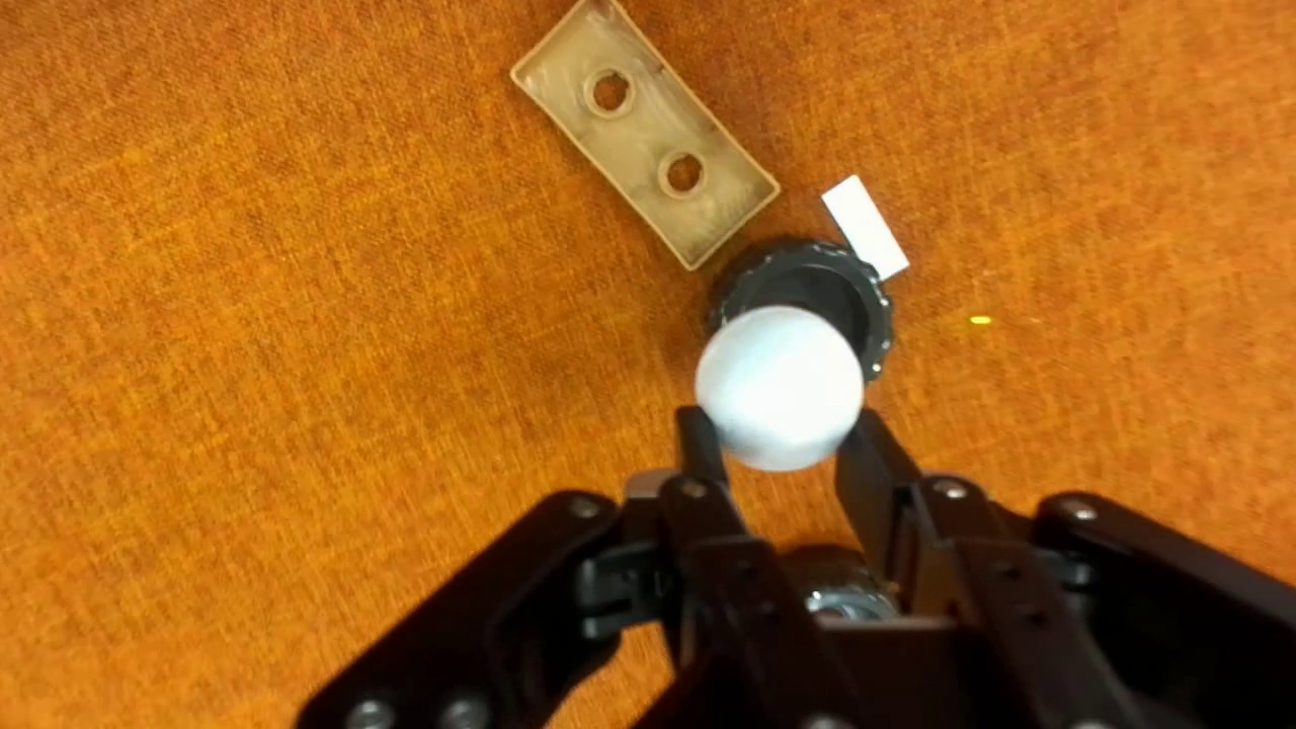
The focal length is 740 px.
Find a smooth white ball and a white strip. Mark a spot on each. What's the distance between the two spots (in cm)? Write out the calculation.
Smooth white ball: pixel (778, 391), depth ≈ 15.5 cm
White strip: pixel (866, 227), depth ≈ 26.2 cm
Gap across the image ≈ 7.4 cm
Depth gap = 26.2 − 15.5 = 10.7 cm
Total distance = √(gap across the image² + depth gap²) = √(7.4² + 10.7²) = 13.0 cm
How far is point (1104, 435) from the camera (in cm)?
28.3
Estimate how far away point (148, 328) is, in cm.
27.0
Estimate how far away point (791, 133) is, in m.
0.255
